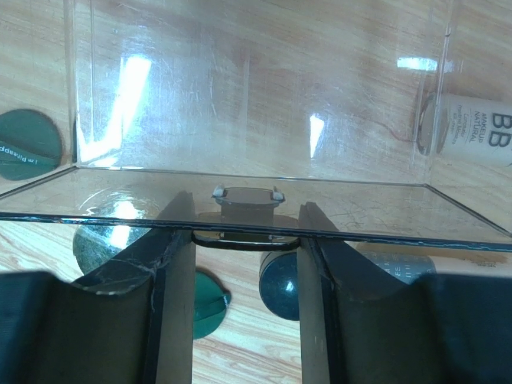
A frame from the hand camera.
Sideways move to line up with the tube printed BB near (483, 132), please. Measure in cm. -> 12.5 to the right
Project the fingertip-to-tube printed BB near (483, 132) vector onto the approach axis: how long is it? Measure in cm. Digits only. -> 6.5
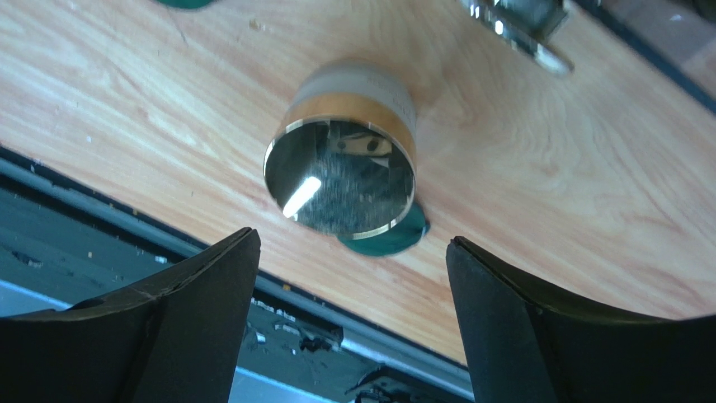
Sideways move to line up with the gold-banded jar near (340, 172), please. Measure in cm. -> 0.4 to the left
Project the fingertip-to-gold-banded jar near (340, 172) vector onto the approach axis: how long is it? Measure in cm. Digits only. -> 0.6
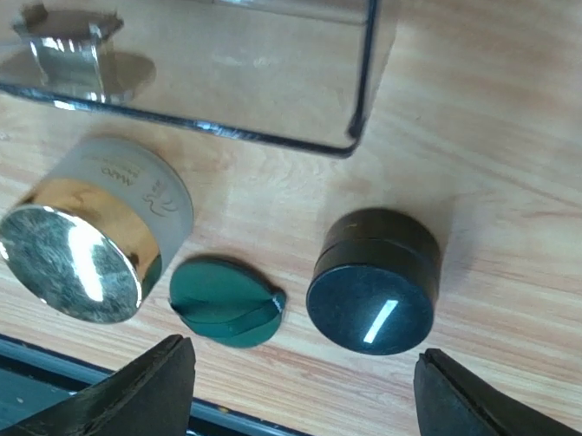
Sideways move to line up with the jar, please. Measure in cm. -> 2.4 to the right
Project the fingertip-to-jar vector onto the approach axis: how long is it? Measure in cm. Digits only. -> 3.8
